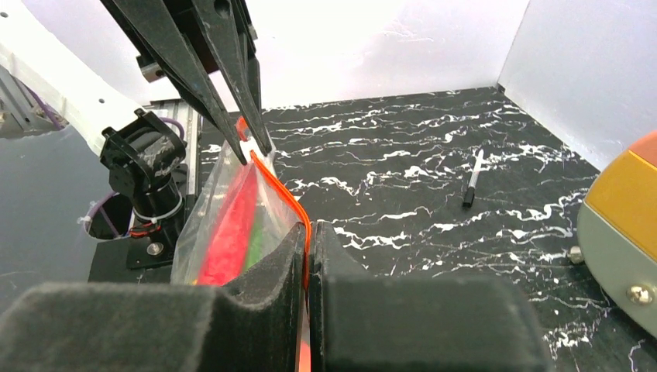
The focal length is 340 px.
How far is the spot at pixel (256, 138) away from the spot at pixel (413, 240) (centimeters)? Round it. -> 34 centimetres
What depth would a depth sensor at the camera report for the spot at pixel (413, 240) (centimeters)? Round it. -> 47 centimetres
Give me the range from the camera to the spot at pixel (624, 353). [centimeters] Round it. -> 37 centimetres
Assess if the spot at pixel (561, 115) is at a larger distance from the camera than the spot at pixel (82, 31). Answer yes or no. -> yes
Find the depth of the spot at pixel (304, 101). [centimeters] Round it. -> 74 centimetres
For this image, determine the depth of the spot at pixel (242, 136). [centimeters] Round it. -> 20 centimetres
